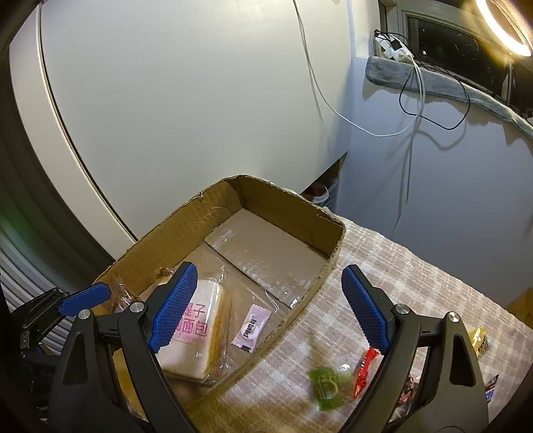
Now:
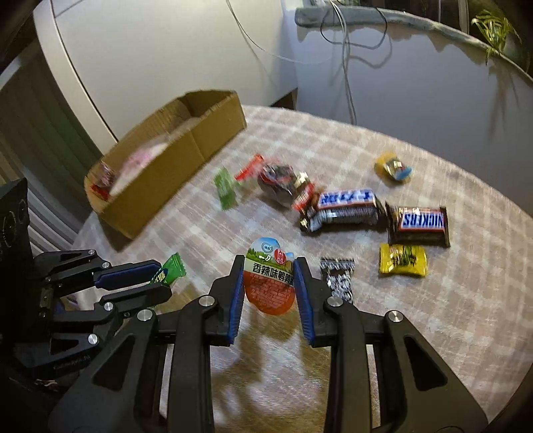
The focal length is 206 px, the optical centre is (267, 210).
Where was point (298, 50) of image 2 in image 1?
[359, 109]
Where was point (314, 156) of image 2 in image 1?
hidden
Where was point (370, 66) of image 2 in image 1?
[437, 146]
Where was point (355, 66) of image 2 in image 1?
[421, 142]
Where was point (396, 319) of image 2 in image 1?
on the gripper
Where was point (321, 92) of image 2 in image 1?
[374, 163]
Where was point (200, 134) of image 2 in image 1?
[294, 312]
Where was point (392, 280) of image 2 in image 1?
out of view
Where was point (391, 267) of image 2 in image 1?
out of view
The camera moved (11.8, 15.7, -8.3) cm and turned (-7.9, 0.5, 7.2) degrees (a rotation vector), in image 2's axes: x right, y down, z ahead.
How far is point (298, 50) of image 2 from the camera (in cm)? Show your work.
Match in image 1: (359, 109)
Lens distortion: too large to triangulate
Depth by eye ≈ 54.7 cm
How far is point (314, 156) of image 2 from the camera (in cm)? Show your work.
Match in image 1: hidden, so can't triangulate
Depth by eye ≈ 24.1 cm
